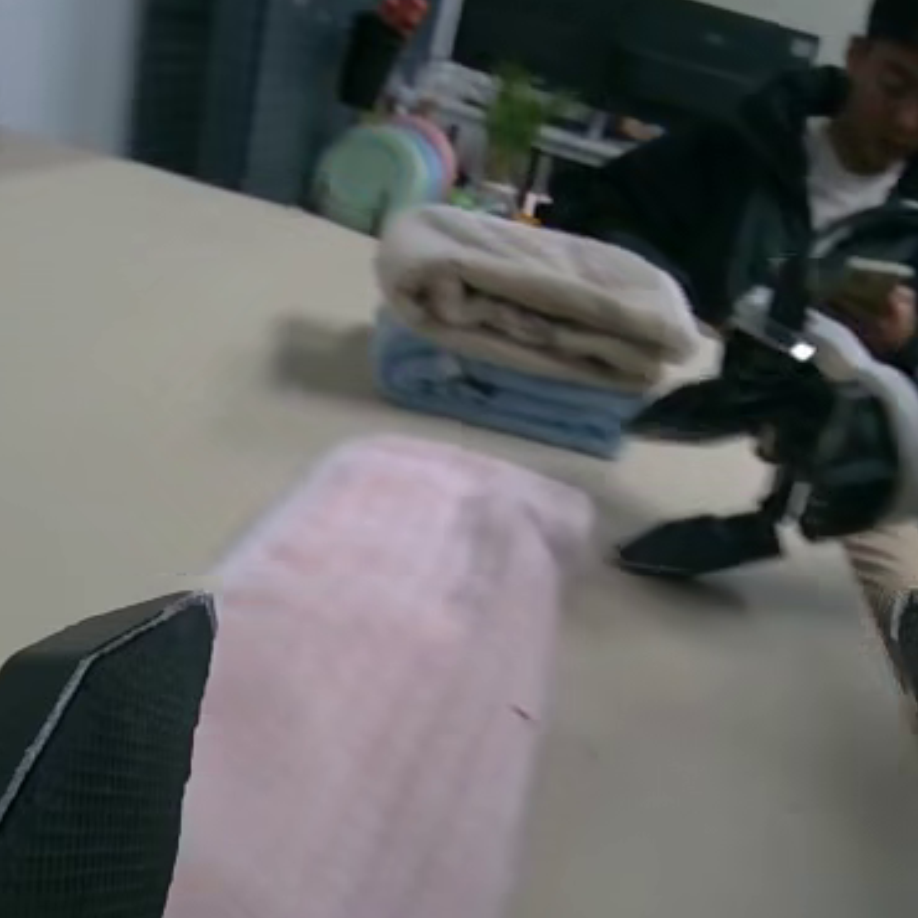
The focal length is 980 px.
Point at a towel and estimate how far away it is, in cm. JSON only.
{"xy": [507, 294], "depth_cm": 47.7}
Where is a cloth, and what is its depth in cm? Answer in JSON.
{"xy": [430, 380], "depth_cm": 49.8}
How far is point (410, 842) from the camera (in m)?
0.235
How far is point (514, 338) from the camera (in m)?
0.488
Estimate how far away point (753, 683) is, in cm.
34.9
